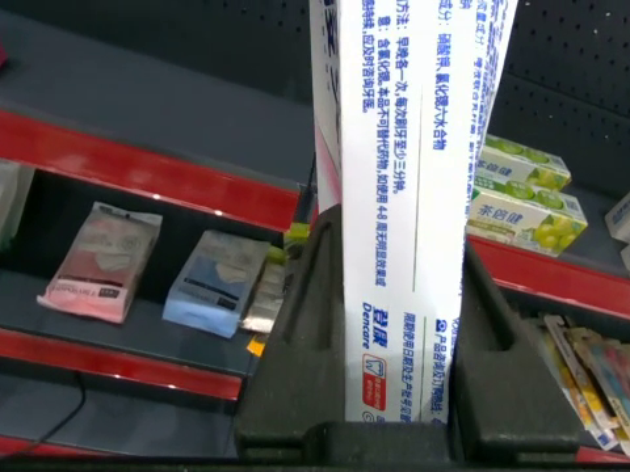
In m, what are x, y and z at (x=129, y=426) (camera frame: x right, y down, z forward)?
(-0.396, 0.410, 0.948)

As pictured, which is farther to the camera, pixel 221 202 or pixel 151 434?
pixel 151 434

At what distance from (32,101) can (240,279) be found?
44.5 centimetres

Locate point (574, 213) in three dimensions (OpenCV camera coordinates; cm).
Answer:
(25.0, -2.2, 39.2)

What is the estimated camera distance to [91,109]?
396mm

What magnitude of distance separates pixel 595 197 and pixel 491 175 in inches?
9.05

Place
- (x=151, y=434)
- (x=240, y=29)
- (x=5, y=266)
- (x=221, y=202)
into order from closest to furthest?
(x=221, y=202) → (x=240, y=29) → (x=5, y=266) → (x=151, y=434)

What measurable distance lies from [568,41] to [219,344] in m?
0.69

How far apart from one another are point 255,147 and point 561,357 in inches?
30.11

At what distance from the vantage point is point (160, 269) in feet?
2.58

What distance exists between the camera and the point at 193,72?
18.63 inches

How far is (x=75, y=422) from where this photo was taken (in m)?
0.94

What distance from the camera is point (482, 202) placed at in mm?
383

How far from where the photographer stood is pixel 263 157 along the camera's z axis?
0.41m

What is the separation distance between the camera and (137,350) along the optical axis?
0.69m

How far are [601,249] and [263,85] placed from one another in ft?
1.39

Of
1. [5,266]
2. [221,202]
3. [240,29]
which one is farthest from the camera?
[5,266]

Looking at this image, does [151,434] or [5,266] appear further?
[151,434]

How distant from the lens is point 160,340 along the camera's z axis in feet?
2.35

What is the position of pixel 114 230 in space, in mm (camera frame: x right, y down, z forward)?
(-342, -10, 764)

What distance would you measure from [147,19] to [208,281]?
1.340 feet

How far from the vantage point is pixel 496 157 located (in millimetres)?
427

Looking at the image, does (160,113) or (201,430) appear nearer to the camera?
(160,113)
